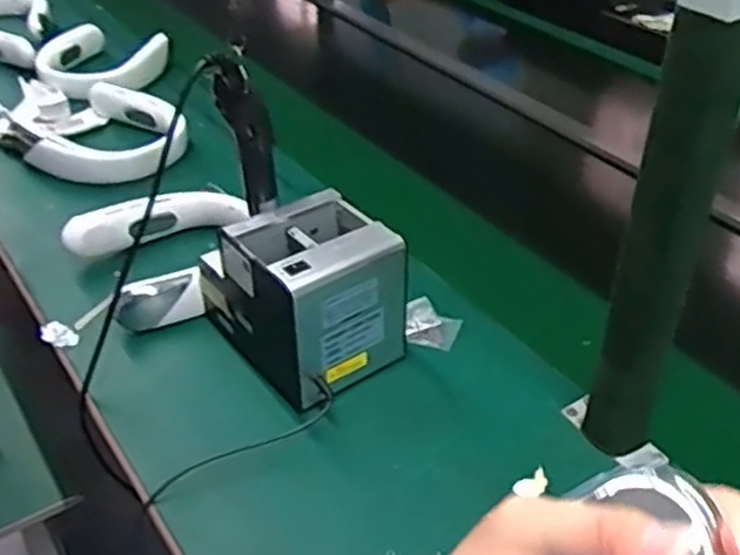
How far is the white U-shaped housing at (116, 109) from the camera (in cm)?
108.3
